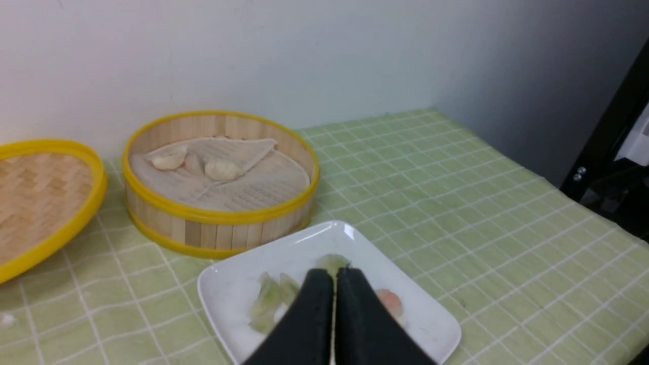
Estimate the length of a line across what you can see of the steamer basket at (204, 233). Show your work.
True span ≈ 23.4 cm
Edges: (125, 185), (317, 185)
Span in the image = 317 − 125 = 192 px
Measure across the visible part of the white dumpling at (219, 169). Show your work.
True span ≈ 5.1 cm
Edges: (204, 169), (242, 169)
Span in the image = 242 − 204 = 38 px
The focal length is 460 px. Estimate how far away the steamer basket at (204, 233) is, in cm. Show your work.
Distance from the camera = focal length × true span / span in the image = 460 × 23.4 / 192 = 56.1 cm
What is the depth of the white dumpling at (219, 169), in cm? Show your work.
Distance from the camera = focal length × true span / span in the image = 460 × 5.1 / 38 = 61.7 cm
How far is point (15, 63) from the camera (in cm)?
54.5
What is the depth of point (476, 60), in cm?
105.8
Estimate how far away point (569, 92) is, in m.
1.426
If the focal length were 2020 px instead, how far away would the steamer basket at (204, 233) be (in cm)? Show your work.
Distance from the camera = focal length × true span / span in the image = 2020 × 23.4 / 192 = 246.2 cm
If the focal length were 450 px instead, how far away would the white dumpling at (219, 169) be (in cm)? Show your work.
Distance from the camera = focal length × true span / span in the image = 450 × 5.1 / 38 = 60.4 cm
